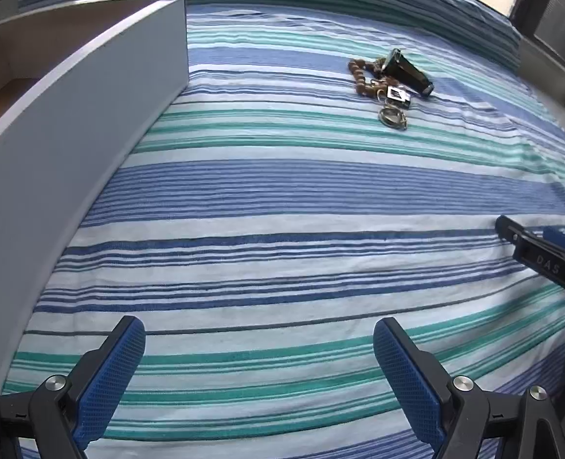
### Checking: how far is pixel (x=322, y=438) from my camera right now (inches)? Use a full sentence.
The camera sees pixel (x=322, y=438) at a depth of 5.3 inches.

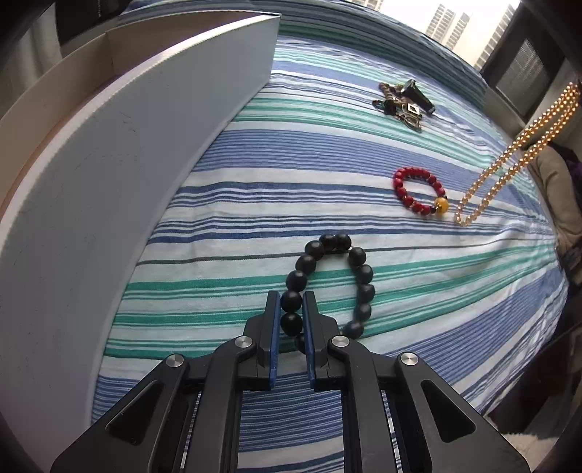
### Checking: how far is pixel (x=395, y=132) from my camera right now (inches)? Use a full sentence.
The camera sees pixel (x=395, y=132) at a depth of 9.5 inches.

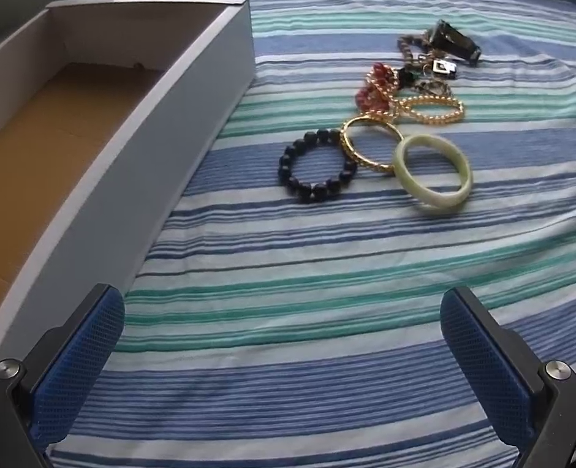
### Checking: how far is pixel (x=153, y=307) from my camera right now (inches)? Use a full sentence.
The camera sees pixel (x=153, y=307) at a depth of 10.7 inches.

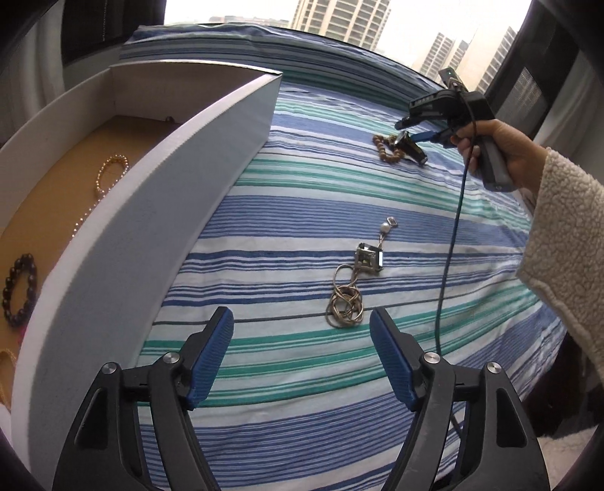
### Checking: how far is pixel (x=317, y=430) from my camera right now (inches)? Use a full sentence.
The camera sees pixel (x=317, y=430) at a depth of 5.2 inches.

